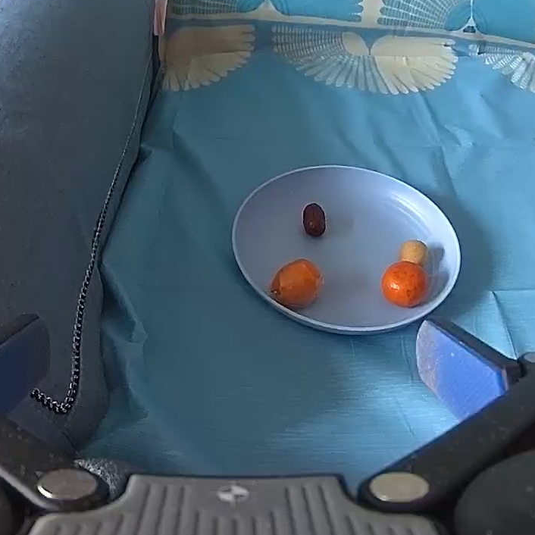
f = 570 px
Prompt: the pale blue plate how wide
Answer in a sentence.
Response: I'd say 19.9 cm.

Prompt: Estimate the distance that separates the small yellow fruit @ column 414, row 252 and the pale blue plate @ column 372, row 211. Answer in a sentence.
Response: That's roughly 7.6 cm.

